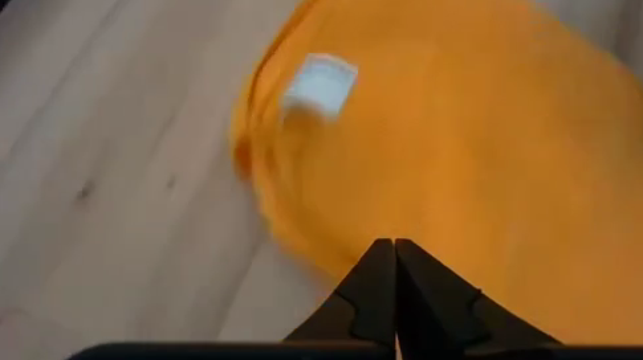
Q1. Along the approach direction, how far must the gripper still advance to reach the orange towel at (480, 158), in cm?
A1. 7.6 centimetres

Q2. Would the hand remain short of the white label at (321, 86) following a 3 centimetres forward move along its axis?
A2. Yes

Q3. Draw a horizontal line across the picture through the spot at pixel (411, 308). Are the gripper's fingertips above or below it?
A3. Above

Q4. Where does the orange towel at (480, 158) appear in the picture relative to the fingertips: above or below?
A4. Above

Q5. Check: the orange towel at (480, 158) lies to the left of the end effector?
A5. No

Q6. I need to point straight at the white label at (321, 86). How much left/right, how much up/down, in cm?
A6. Left: 2.5 centimetres, up: 3.6 centimetres

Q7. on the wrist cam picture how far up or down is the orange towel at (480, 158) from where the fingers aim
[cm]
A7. Up: 0.7 centimetres

